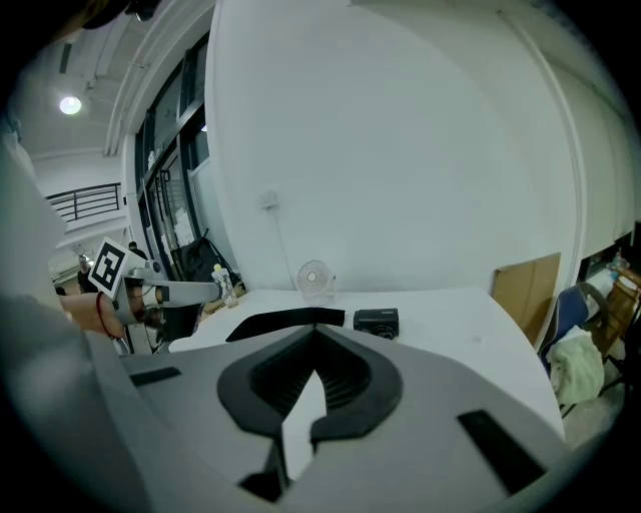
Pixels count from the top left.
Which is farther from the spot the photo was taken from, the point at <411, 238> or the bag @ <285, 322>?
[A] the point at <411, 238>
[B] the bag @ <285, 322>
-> A
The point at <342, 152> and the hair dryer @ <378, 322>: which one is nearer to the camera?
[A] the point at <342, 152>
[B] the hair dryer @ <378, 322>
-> B
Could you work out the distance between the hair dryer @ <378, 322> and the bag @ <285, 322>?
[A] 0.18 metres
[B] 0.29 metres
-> B
